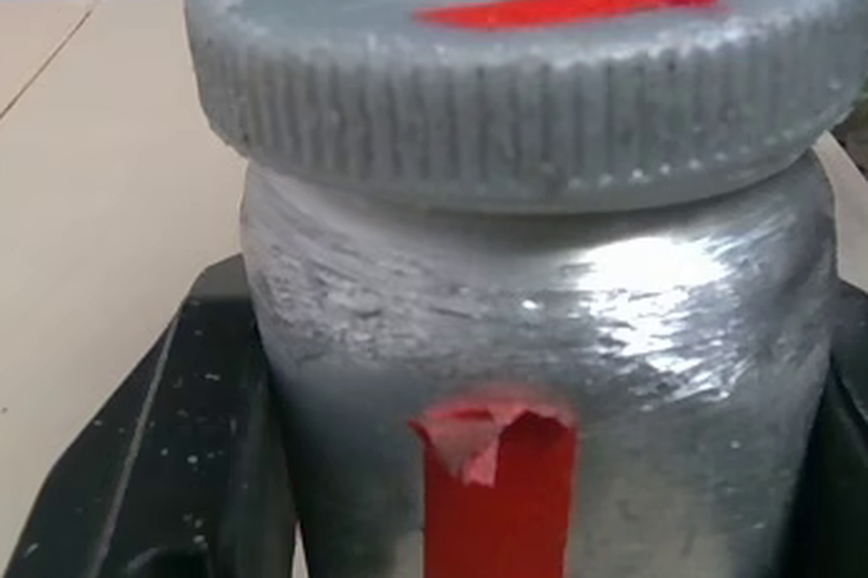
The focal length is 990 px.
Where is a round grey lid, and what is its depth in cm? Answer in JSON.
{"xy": [326, 71], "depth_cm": 5.6}
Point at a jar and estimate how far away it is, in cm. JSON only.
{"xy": [549, 206], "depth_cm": 5.5}
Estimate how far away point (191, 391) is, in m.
0.070
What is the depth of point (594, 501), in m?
0.063
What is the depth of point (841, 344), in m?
0.073
